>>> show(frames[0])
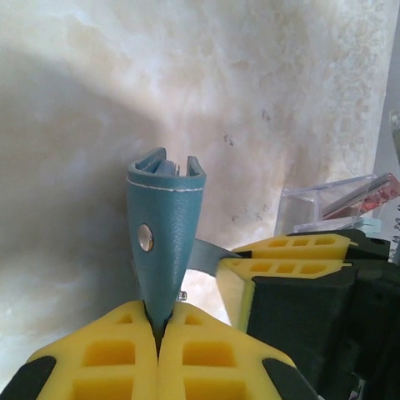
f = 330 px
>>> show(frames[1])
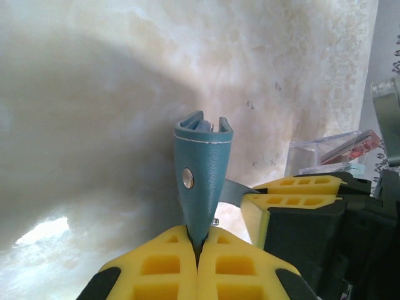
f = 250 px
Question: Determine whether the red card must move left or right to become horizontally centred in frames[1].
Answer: Left

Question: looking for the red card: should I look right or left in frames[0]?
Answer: Right

